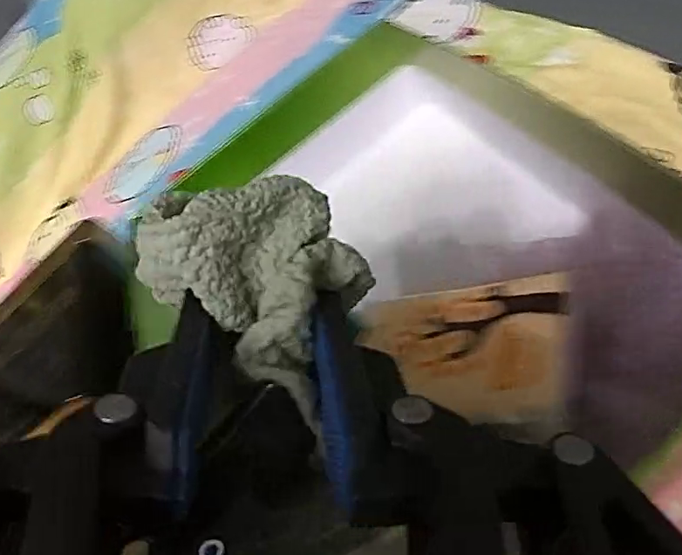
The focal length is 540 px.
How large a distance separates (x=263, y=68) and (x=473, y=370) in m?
0.427

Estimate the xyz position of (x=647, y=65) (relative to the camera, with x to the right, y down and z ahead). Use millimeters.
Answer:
(182, -110, 257)

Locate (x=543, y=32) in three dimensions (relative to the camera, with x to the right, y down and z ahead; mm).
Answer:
(143, -157, 317)

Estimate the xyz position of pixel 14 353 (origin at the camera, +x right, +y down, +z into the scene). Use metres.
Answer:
(-0.182, 0.051, 0.263)

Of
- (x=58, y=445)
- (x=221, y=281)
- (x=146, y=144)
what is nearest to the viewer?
(x=58, y=445)

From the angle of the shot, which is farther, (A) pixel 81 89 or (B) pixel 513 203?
(A) pixel 81 89

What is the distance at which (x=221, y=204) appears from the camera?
0.397ft

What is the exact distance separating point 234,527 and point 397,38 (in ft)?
0.914

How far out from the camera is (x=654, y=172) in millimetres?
153

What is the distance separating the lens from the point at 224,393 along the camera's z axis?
0.110 m

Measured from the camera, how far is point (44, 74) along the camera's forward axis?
21.68 inches

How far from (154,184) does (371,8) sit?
0.262 meters

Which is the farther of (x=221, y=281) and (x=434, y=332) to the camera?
(x=434, y=332)

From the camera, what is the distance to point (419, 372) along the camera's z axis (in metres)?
0.164

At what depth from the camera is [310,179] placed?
0.335 meters

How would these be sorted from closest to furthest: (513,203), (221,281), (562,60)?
(221,281) < (513,203) < (562,60)

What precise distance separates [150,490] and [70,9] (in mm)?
660

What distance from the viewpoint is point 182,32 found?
55.3cm

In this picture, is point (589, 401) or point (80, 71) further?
point (80, 71)

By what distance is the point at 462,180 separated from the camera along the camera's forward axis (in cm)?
28.8

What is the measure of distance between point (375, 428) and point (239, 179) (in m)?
0.256

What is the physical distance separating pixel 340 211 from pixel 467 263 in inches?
3.78

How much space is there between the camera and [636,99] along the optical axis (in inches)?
9.91
